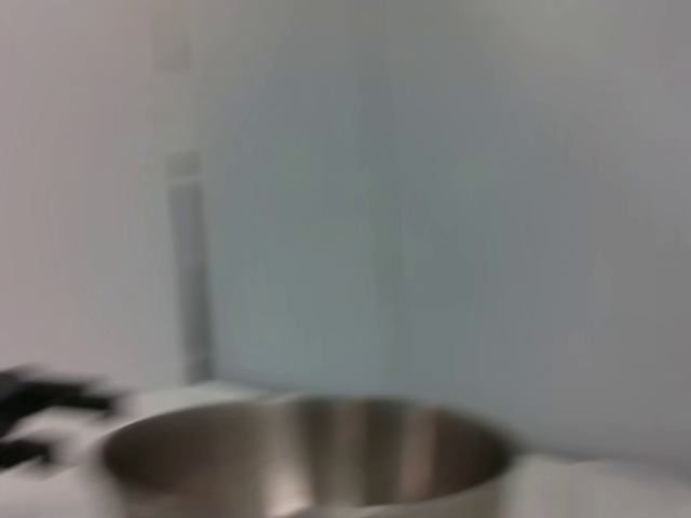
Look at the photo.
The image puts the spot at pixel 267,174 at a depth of 0.913 m.
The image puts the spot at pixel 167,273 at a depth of 1.014 m.
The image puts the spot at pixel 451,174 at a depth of 0.695 m.
